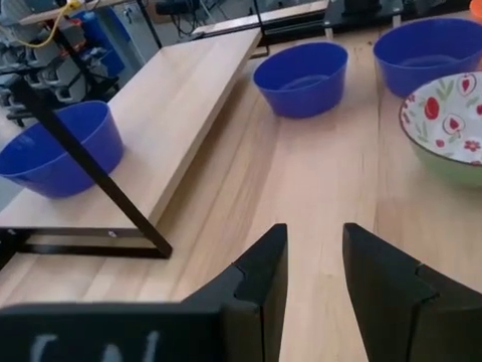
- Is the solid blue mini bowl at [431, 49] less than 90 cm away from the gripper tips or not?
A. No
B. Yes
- B
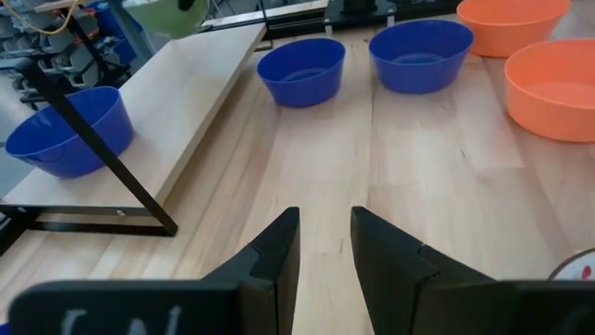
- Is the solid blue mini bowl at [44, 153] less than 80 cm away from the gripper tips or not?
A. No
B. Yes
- B
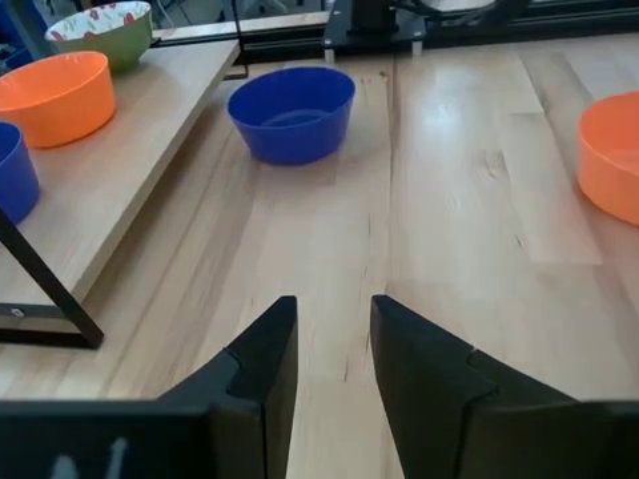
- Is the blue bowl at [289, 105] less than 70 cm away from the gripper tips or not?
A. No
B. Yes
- B
